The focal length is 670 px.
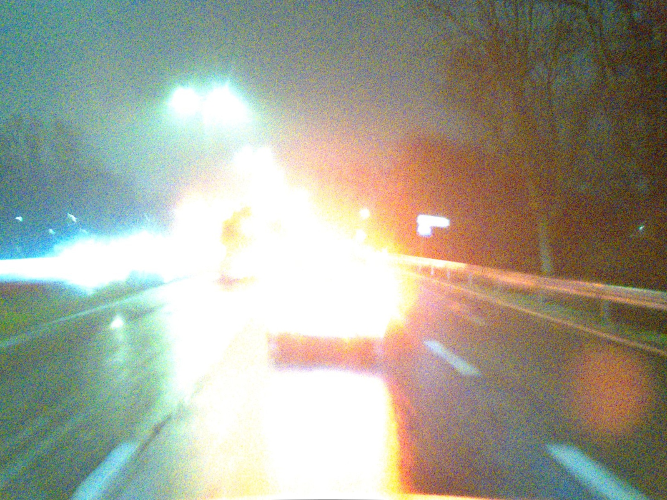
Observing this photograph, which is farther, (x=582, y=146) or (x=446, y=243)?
(x=446, y=243)

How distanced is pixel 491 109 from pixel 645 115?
4.69 metres

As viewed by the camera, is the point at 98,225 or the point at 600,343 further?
the point at 98,225

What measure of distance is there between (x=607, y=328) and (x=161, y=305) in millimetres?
9957

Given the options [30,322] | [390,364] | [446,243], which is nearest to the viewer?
[390,364]

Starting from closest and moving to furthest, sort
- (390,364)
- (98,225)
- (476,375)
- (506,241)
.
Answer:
(476,375), (390,364), (506,241), (98,225)

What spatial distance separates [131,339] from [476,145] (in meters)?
14.4

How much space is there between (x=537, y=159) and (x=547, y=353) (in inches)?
472

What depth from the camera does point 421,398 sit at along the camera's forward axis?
6990mm

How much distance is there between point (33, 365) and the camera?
8.46m

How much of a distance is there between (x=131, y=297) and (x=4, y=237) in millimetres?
6173

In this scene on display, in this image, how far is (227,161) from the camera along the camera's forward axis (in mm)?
42437

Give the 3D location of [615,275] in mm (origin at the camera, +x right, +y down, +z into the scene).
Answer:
(8646, 746, 20765)

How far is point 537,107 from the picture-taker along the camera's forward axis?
1817cm

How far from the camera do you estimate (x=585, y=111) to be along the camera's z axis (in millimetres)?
18329

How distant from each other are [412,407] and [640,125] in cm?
1513

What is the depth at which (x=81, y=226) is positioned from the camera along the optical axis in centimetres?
6210

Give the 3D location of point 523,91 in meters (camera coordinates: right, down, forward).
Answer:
(5.86, -4.64, 20.78)

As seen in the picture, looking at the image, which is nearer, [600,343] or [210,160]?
[600,343]

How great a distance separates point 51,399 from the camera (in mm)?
6565

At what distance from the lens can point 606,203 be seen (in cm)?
1997

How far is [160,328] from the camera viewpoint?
1231 cm

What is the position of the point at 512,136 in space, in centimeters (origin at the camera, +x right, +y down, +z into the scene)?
(548, -331, 2062)
